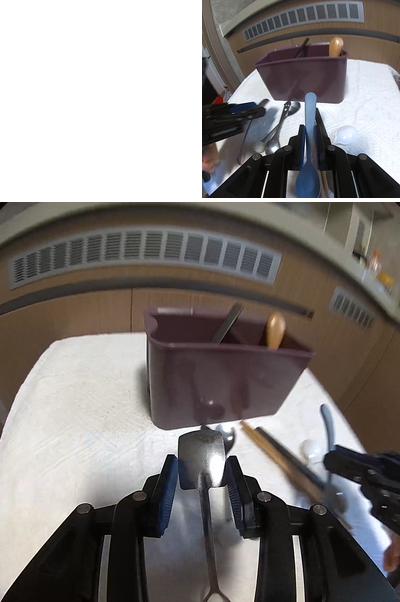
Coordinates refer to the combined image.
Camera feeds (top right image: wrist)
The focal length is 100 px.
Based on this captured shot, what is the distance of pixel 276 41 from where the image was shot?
1.396 ft

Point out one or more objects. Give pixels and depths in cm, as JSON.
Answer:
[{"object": "purple utensil caddy", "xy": [305, 77], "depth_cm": 18.3}, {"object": "wooden handle", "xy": [335, 46], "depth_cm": 17.9}, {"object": "white cloth", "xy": [374, 94], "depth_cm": 19.7}, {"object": "blue spoon", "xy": [309, 138], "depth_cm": 11.4}, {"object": "white spoon", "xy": [346, 134], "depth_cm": 15.4}, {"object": "dark utensil", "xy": [302, 48], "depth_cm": 21.1}]

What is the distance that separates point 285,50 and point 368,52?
287 mm

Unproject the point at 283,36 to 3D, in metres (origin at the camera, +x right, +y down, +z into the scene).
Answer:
(-0.084, -0.275, 0.393)

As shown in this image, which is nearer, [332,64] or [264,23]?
[332,64]

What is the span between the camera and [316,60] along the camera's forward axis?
15.2 cm

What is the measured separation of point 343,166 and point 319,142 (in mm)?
35

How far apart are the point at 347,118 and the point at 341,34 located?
0.298m

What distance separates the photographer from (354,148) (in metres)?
0.135

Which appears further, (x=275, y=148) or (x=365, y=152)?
(x=275, y=148)

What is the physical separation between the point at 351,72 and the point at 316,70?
169mm

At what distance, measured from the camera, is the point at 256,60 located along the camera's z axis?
21.87 inches

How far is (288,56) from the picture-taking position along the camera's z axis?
24.2cm

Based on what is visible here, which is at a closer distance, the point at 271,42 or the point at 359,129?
the point at 359,129

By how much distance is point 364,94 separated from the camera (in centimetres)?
20.5

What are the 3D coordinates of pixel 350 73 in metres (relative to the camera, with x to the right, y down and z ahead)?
(0.144, -0.078, 0.275)

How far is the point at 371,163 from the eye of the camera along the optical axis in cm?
4.9

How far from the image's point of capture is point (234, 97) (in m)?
0.335
